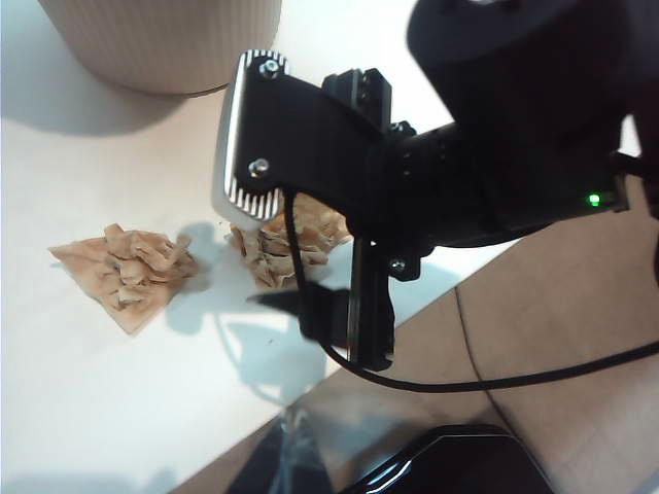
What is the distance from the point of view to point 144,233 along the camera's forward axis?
1.104 ft

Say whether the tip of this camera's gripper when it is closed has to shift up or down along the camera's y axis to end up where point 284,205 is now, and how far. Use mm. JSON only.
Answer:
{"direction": "up", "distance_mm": 57}

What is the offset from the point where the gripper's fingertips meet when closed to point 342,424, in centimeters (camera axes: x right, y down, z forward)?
(1.8, 35.0, 93.6)

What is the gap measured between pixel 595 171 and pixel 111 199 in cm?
32.8

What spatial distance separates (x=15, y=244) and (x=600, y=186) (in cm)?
37.0

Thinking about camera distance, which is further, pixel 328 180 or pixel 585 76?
pixel 328 180

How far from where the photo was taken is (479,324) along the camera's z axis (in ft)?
3.79

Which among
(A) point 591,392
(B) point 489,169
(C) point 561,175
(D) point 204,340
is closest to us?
(C) point 561,175

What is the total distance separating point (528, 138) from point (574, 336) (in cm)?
118.3

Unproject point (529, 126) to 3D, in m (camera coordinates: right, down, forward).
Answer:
(0.062, -0.040, 0.153)

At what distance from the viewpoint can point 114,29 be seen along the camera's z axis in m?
0.32

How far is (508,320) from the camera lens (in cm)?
116.8

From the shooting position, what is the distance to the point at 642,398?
1.17 metres

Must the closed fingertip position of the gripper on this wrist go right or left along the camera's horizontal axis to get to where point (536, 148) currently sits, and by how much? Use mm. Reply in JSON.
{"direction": "right", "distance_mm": 77}

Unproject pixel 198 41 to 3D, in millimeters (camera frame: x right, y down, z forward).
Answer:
(-102, -150, 341)

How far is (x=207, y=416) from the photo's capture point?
0.32m

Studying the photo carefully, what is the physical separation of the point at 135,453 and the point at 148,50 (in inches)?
10.95

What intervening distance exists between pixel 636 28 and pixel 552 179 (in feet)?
0.19

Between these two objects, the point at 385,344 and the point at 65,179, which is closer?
the point at 385,344

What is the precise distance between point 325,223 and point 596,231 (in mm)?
1172

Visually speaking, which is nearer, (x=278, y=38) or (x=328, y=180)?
(x=328, y=180)

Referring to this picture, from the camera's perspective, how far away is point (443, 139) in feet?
0.71

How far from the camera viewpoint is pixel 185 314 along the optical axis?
33.9cm

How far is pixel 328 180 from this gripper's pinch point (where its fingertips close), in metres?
0.13

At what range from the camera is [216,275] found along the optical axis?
352mm

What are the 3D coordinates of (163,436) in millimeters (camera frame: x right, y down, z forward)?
(-115, 124, 310)

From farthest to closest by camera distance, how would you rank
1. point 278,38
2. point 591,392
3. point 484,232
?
point 591,392 > point 278,38 > point 484,232
